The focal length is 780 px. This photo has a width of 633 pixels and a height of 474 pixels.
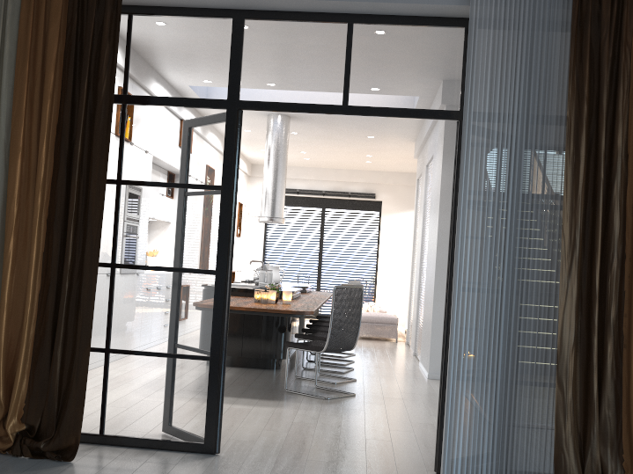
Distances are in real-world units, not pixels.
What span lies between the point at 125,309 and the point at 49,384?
0.65m

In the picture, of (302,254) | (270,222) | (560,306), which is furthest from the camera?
(302,254)

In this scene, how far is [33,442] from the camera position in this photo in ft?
14.2

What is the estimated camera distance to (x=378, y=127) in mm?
12005

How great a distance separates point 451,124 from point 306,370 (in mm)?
3201

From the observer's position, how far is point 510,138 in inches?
172

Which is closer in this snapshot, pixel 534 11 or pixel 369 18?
pixel 534 11

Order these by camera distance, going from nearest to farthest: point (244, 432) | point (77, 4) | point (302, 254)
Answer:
point (77, 4) < point (244, 432) < point (302, 254)

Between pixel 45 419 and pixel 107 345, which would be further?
pixel 107 345

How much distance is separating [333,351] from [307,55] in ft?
10.4

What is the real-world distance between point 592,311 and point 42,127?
3.22m

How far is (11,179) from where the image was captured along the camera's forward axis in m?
4.46

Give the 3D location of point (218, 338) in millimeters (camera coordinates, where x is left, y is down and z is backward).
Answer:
(590, 611, -4681)

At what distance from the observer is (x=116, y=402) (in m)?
4.71

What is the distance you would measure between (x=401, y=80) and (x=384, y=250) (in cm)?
1257

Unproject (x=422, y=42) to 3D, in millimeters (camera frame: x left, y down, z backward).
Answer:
(-627, -1157, -4698)

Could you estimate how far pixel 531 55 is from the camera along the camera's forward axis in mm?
4415

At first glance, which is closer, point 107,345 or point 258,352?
point 107,345

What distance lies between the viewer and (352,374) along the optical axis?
8.68 meters

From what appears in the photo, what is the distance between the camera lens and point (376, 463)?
4750 mm

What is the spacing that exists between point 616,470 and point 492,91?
7.04ft

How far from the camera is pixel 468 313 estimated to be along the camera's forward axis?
4344 mm

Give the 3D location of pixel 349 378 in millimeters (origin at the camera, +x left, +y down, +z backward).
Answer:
(-344, 1501, -8240)
